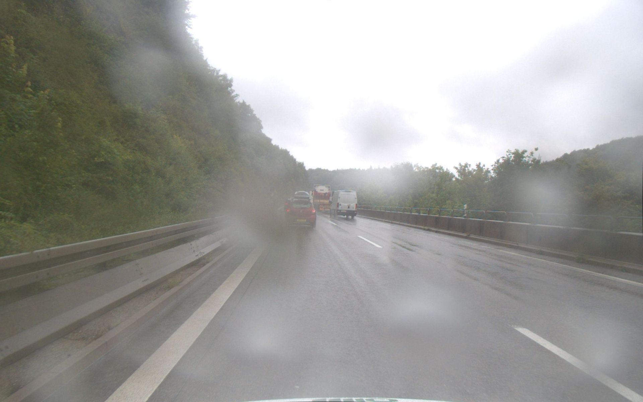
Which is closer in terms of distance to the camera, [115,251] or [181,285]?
[115,251]

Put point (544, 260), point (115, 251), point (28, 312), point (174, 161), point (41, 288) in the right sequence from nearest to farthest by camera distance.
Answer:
1. point (28, 312)
2. point (41, 288)
3. point (115, 251)
4. point (544, 260)
5. point (174, 161)

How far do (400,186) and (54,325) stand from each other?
59.4m

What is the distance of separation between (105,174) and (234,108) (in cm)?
5590

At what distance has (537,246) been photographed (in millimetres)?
17842

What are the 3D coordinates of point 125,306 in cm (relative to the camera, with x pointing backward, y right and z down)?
(-730, -272, 140)

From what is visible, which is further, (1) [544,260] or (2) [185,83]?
(2) [185,83]

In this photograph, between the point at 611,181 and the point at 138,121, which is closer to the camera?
the point at 138,121

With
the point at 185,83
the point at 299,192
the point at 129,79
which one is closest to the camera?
the point at 129,79

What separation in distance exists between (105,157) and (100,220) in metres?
4.15

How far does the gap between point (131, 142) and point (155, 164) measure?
4.77ft

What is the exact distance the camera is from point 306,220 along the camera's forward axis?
1145 inches

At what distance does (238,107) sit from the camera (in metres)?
71.5

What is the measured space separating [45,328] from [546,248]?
50.6 feet

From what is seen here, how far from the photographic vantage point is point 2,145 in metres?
10.5

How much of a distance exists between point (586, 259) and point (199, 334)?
39.2 feet

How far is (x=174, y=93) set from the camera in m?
39.0

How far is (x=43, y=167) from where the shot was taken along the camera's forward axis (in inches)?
486

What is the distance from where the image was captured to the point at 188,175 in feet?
76.8

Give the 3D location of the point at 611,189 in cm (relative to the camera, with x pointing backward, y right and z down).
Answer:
(-3003, 1581, -42)

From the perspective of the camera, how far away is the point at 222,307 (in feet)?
25.2

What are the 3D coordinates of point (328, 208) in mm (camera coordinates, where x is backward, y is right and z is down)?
(-69356, 151, 1350)

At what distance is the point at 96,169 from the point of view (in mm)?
16417
